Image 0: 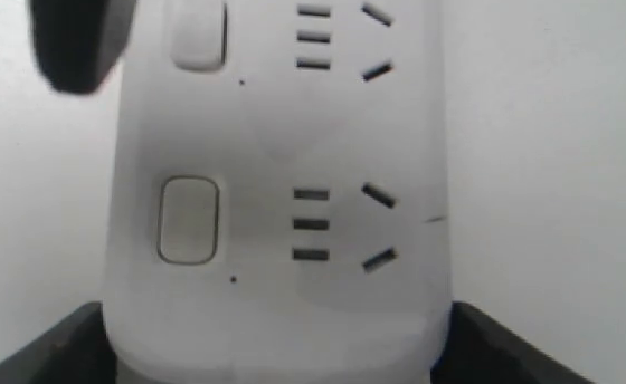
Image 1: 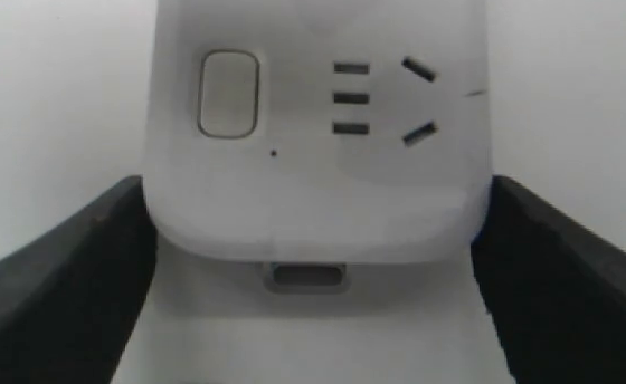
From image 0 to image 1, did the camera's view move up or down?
down
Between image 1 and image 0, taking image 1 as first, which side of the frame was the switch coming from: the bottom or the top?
the top
